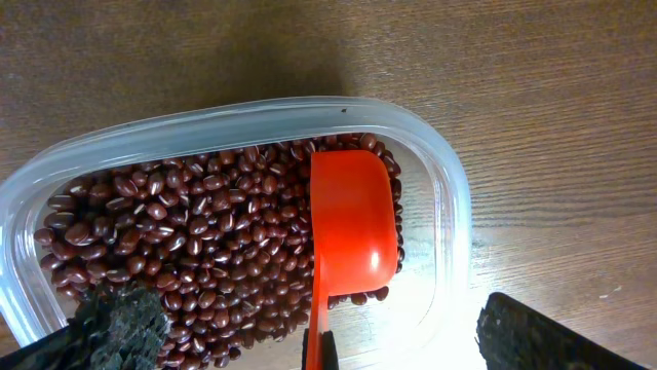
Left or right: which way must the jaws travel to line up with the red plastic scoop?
Right!
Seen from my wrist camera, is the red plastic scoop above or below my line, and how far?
Target offset 0.005 m up.
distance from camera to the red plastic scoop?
Roughly 0.120 m from the viewpoint.
